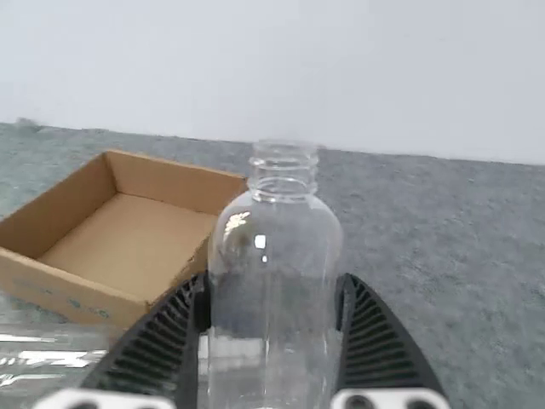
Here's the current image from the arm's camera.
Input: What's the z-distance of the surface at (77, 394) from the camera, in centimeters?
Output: 7.3 centimeters
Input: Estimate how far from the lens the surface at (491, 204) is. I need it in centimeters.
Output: 43.3 centimeters
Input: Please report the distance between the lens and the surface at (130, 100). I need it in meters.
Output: 0.511 meters
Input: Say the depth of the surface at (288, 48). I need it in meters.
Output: 0.441 meters
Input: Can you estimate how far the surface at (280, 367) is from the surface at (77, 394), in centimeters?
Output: 6.4 centimeters
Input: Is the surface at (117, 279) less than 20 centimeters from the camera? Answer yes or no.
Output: no
